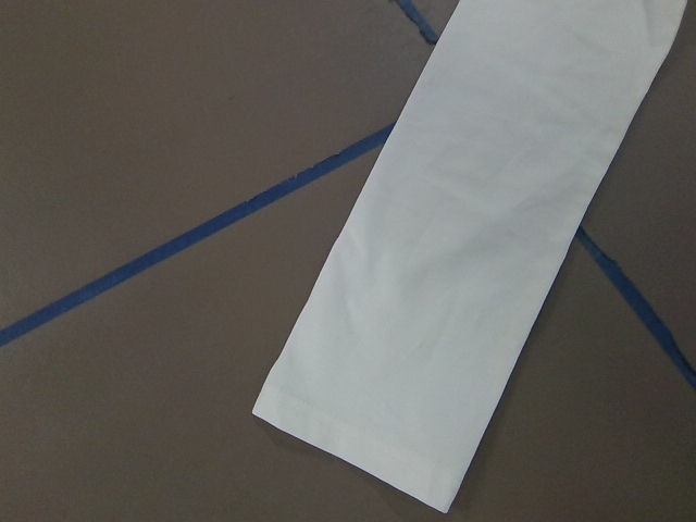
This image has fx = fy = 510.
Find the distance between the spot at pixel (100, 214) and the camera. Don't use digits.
thirty-three centimetres
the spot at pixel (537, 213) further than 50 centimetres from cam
no
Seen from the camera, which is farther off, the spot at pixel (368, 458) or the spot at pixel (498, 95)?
the spot at pixel (498, 95)
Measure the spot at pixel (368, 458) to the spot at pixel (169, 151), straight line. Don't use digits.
twenty-three centimetres
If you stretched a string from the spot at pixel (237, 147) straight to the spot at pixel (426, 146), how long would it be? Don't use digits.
twelve centimetres
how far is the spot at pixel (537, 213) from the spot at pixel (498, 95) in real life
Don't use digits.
nine centimetres
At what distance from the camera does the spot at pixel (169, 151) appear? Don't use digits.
thirty-four centimetres
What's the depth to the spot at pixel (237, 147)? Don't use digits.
thirty-three centimetres
